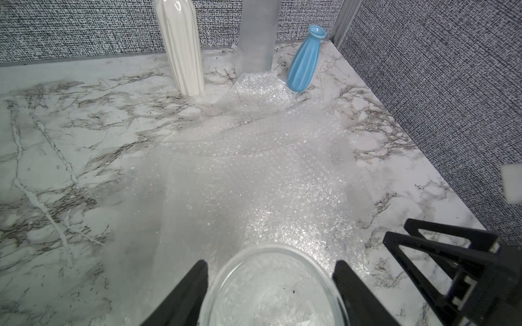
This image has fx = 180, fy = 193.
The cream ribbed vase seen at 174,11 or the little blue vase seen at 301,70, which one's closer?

cream ribbed vase

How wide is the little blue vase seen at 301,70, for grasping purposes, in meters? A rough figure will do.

0.05

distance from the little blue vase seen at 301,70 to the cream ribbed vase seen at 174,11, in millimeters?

259

